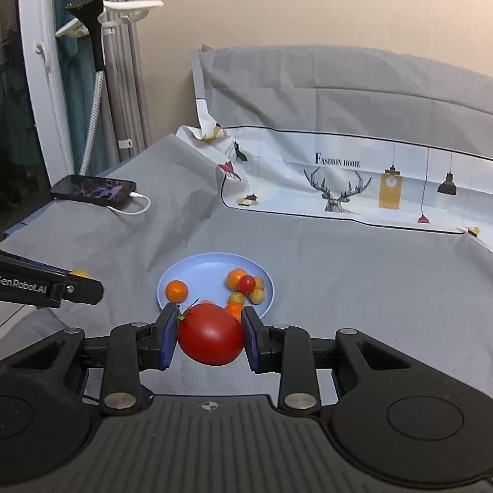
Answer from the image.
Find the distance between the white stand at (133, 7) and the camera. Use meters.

0.664 m

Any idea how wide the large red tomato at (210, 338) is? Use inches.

1.1 in

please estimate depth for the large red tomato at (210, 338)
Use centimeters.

11.7 cm

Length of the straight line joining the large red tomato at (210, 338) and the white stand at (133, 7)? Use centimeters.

91.5 cm

